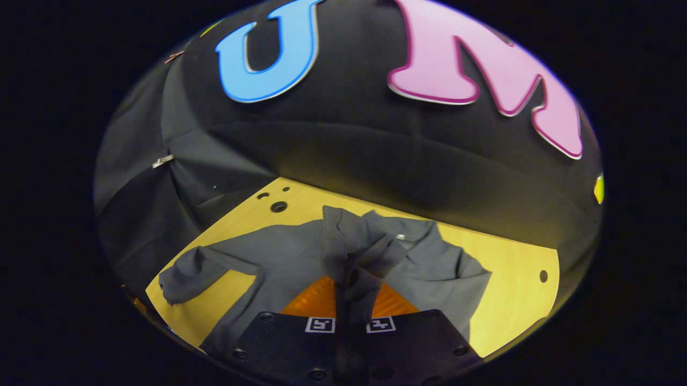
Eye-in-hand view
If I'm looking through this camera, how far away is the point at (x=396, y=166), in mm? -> 318 mm
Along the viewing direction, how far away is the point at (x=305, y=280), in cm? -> 28.8 cm
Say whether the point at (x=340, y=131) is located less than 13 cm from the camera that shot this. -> No
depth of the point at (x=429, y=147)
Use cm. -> 24.7 cm
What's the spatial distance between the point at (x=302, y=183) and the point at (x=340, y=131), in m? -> 0.335 m
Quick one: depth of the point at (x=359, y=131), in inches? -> 11.0 in
